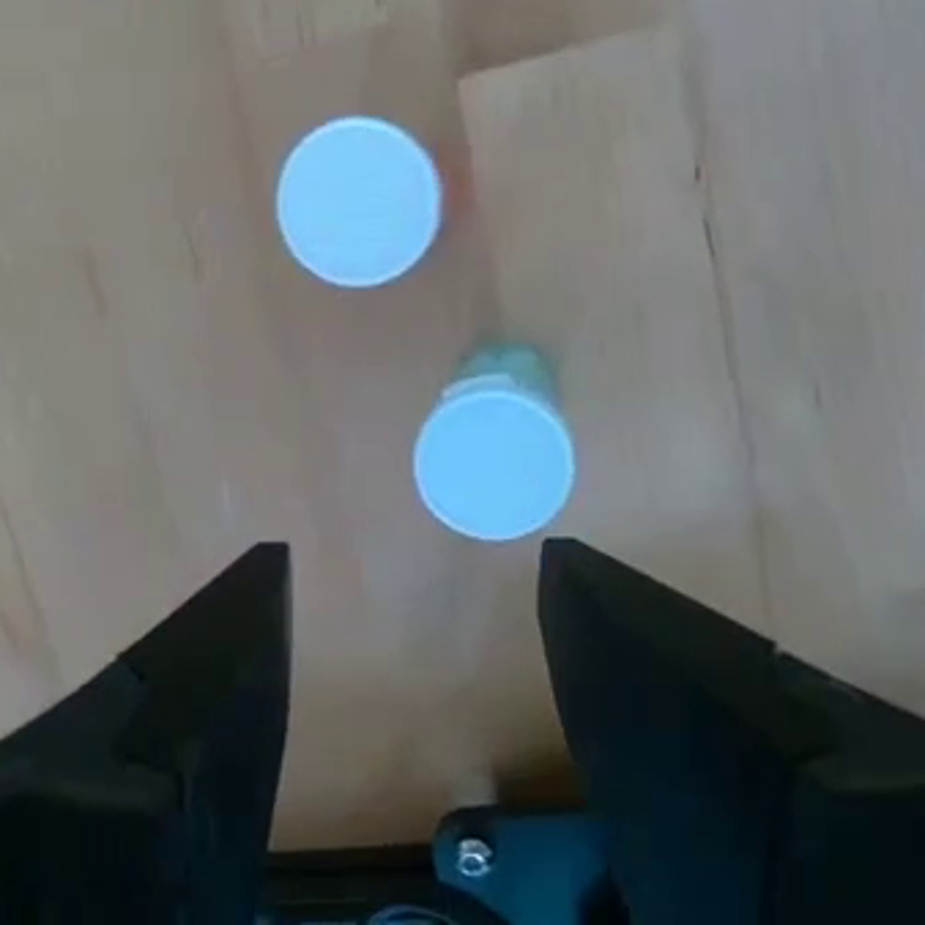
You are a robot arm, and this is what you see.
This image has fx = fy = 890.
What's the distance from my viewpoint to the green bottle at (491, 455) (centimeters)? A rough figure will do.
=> 14 cm
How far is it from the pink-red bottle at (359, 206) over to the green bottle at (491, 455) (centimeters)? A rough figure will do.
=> 4 cm
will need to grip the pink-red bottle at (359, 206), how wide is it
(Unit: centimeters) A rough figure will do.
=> 3 cm
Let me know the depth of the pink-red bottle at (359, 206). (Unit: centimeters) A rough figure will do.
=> 14 cm
